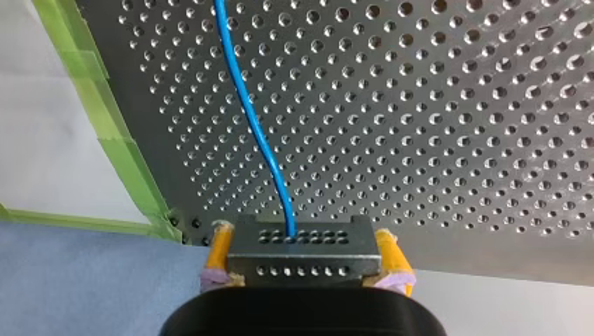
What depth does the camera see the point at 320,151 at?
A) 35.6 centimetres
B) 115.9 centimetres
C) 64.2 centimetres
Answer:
A) 35.6 centimetres
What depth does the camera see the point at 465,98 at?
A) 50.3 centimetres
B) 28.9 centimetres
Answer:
B) 28.9 centimetres
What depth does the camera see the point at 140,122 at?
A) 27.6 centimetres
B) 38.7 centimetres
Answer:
B) 38.7 centimetres
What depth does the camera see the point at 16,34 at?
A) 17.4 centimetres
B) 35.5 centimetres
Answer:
B) 35.5 centimetres
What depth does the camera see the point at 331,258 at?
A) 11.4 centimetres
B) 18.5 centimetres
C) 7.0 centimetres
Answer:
A) 11.4 centimetres
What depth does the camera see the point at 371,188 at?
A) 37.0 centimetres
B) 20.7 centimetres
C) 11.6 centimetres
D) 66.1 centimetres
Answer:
A) 37.0 centimetres
